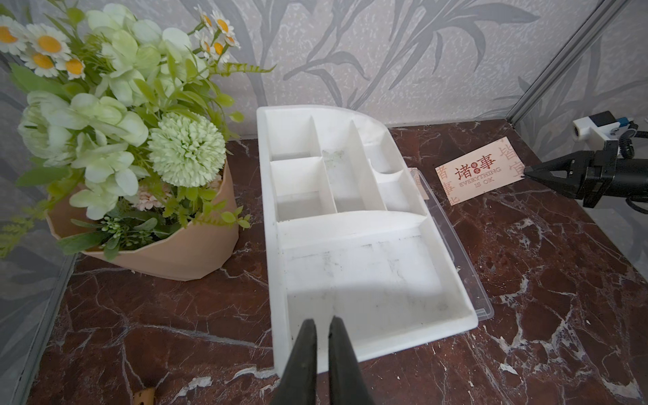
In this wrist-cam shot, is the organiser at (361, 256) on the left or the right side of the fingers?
right
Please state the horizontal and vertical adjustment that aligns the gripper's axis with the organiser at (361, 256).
right: 4.0 centimetres, then down: 6.6 centimetres
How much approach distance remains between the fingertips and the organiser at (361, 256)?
~12.3 centimetres
